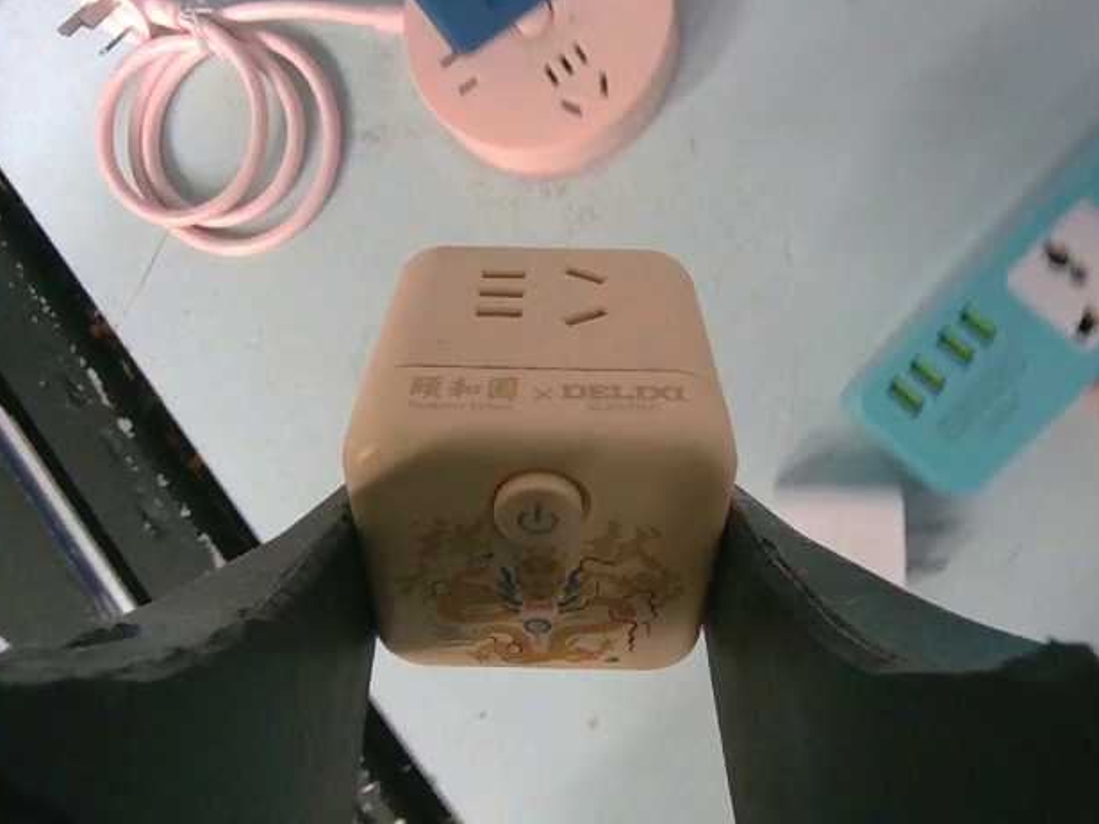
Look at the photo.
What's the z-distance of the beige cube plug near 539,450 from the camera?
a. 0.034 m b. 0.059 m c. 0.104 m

c

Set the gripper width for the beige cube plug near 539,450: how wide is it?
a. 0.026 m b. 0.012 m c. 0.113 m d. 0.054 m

d

